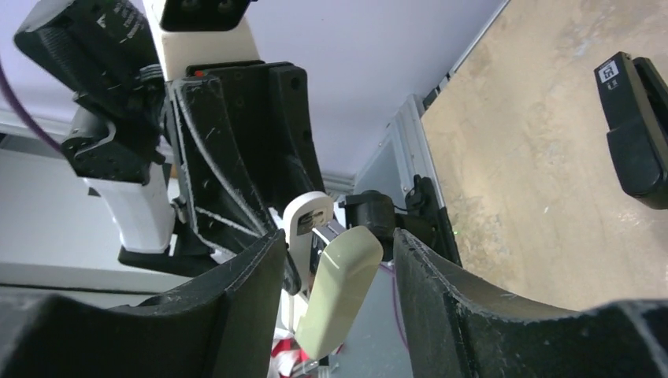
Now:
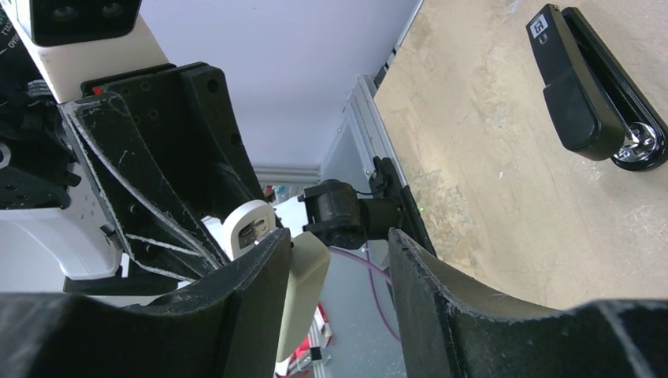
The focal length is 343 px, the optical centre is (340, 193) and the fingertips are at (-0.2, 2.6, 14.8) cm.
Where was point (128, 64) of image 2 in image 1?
[227, 56]
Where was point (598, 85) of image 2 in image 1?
[664, 136]
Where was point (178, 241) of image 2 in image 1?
[240, 220]
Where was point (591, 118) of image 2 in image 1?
[657, 167]
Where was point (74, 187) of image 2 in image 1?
[158, 166]
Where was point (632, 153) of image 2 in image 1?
out of view
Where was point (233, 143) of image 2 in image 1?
[304, 139]
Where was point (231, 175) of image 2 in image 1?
[298, 167]
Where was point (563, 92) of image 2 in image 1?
[629, 138]
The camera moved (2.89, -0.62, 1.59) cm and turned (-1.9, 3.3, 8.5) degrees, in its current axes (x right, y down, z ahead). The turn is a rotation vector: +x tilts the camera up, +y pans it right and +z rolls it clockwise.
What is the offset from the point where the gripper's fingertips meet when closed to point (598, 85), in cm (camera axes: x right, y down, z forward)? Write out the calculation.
Match in image 1: (664, 136)
Lens distortion: small
Corrected for the turn = (664, 136) rotated by (1.9, -3.3, -8.5) degrees = (619, 83)
Shift in x = 619 − 598 = 21 px
Pixels from centre = 619 − 340 = 279 px
Depth = (focal length × move right − pixels from centre × move ahead) ÷ shift = (343 × 2.89 − 279 × 1.59) ÷ 21 = (991.27 − 443.61) ÷ 21 = 547.66 ÷ 21 = 26.1 cm
Right of the camera ≈ 19.9 cm
Down from the camera ≈ -8.3 cm
Offset = (right, down, depth) − fingertips = (19.9, -8.3, 26.1) − (-0.2, 2.6, 14.8) = (20.1, -10.9, 11.3) cm
Between the fingers? no
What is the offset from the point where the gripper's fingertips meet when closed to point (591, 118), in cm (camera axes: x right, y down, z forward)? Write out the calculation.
Match in image 1: (657, 167)
Lens distortion: small
Corrected for the turn = (657, 167) rotated by (1.9, -3.3, -8.5) degrees = (616, 114)
Shift in x = 616 − 591 = 25 px
Pixels from centre = 616 − 340 = 276 px
Depth = (focal length × move right − pixels from centre × move ahead) ÷ shift = (343 × 2.89 − 276 × 1.59) ÷ 25 = (991.27 − 438.84) ÷ 25 = 552.43 ÷ 25 = 22.1 cm
Right of the camera ≈ 16.4 cm
Down from the camera ≈ -4.9 cm
Offset = (right, down, depth) − fingertips = (16.4, -4.9, 22.1) − (-0.2, 2.6, 14.8) = (16.6, -7.5, 7.3) cm
Between the fingers? no
